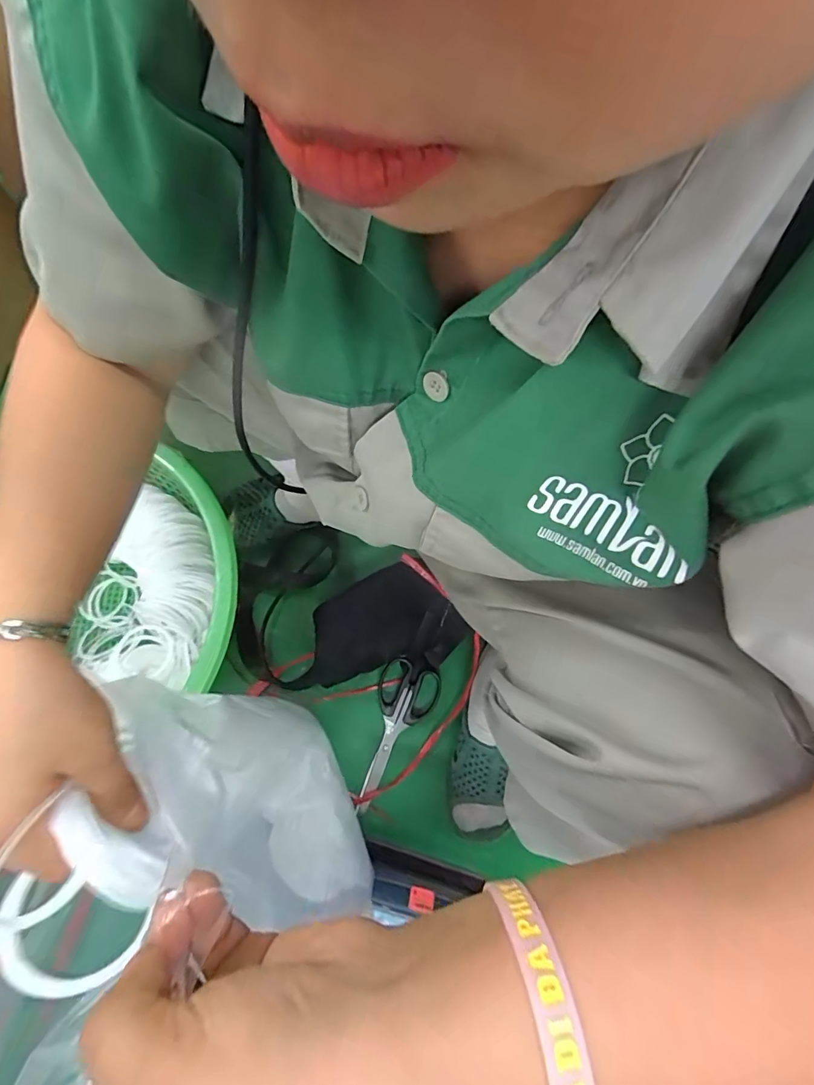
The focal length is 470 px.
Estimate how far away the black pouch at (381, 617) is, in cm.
58.6
